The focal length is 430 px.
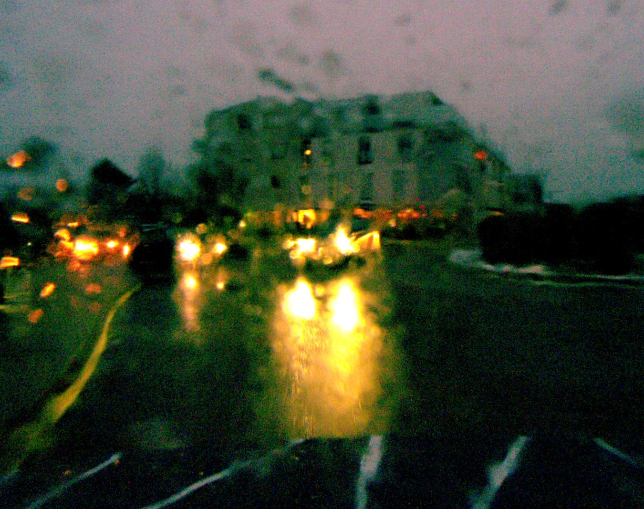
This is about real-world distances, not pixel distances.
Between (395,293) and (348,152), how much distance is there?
2980 cm

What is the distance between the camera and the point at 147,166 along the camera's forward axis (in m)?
40.9

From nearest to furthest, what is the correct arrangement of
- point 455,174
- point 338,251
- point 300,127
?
point 338,251, point 455,174, point 300,127

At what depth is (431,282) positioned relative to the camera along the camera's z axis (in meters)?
10.8

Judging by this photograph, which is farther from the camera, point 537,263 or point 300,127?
point 300,127

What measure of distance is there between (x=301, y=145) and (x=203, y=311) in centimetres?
3368

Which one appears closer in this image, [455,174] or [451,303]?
[451,303]

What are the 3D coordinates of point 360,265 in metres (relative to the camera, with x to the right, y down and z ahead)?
(1.44, 0.39, 15.67)

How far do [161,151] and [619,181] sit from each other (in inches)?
1467

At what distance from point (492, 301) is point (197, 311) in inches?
219

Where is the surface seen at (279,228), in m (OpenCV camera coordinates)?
(-3.06, -2.05, 33.82)

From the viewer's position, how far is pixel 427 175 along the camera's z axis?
111 ft

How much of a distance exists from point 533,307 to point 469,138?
34.0 m

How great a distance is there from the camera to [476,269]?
1170cm

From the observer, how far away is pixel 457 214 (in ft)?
115

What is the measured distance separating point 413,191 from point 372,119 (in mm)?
7361

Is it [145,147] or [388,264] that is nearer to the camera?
[388,264]

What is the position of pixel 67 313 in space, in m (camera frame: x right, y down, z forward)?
(-4.32, 0.97, 8.22)

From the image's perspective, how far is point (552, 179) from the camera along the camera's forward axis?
59790mm

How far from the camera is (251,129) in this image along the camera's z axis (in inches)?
1690

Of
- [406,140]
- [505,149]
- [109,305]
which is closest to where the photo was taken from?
[109,305]

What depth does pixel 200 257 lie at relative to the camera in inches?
630

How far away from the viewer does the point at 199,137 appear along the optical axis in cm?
4687
